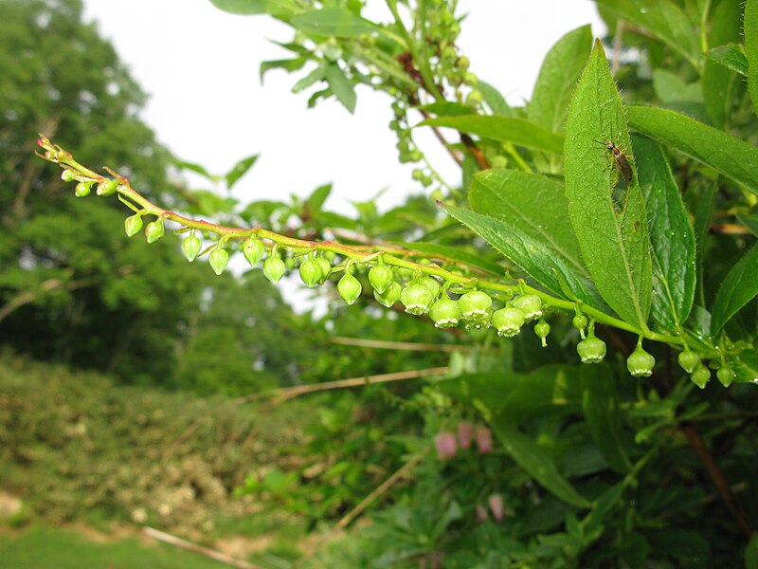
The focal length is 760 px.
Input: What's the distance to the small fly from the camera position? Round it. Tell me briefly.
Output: Looking through the camera, the small fly is about 12 centimeters away.
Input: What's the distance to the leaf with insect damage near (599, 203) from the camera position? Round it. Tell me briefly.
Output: Looking through the camera, the leaf with insect damage near (599, 203) is about 12 centimeters away.
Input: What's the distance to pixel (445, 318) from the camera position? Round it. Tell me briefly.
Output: Looking through the camera, pixel (445, 318) is about 12 centimeters away.
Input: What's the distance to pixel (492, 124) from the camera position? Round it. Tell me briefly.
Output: Looking through the camera, pixel (492, 124) is about 17 centimeters away.
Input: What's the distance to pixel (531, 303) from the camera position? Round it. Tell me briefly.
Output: Looking through the camera, pixel (531, 303) is about 12 centimeters away.
